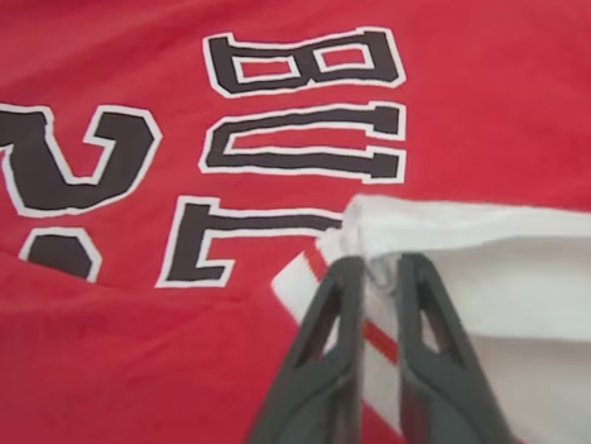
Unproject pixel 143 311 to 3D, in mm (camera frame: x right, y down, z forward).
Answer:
(-33, 20, 145)

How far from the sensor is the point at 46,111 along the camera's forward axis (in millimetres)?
215

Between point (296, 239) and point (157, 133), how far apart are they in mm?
66

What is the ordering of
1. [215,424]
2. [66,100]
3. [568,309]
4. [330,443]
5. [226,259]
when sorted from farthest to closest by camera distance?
1. [66,100]
2. [226,259]
3. [215,424]
4. [568,309]
5. [330,443]

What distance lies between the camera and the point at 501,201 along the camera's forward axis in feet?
0.457

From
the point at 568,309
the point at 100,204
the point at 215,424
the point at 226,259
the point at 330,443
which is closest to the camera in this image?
the point at 330,443

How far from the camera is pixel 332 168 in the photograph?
0.532ft

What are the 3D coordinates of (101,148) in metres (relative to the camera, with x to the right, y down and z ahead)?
(-0.057, -0.022, 0.197)

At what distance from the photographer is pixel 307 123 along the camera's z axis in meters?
0.173

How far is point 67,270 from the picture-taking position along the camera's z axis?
0.563 feet

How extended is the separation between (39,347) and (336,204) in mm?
74

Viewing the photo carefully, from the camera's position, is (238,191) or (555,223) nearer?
(555,223)

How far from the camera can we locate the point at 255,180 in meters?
0.168

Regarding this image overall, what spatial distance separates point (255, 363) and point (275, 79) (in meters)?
0.095

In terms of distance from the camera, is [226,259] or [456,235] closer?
[456,235]

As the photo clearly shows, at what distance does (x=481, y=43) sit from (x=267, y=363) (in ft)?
0.360

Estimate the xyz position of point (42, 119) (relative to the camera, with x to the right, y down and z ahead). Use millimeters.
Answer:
(-80, -33, 213)

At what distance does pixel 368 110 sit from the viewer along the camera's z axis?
6.70 inches

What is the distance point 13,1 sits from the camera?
0.854 ft

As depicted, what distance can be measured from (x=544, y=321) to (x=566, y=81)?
0.261 ft

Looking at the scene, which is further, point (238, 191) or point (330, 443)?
point (238, 191)

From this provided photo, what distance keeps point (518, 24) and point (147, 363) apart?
13.5cm

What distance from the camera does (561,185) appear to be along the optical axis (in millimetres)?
137
